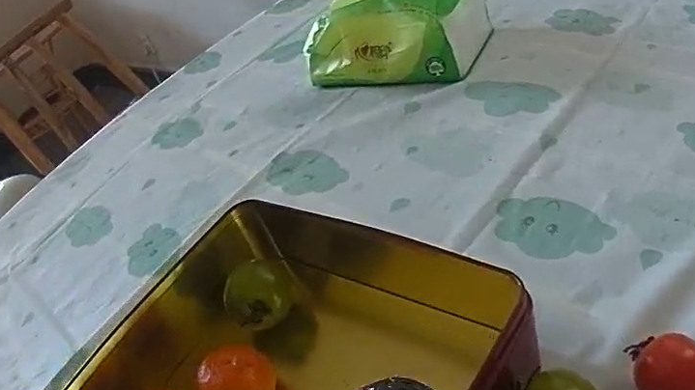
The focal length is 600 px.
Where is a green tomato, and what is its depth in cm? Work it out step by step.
Location: (257, 292)
Opposite edges: (223, 295), (293, 295)
Size in the image = 293 − 223 = 70 px
Real size ≈ 3.6 cm
Distance = focal length × real size / size in the image = 600 × 3.6 / 70 = 30.9 cm
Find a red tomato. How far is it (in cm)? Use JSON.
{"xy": [671, 370], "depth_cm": 20.7}
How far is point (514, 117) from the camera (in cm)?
38.1
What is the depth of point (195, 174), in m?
0.449
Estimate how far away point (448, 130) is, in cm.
39.0
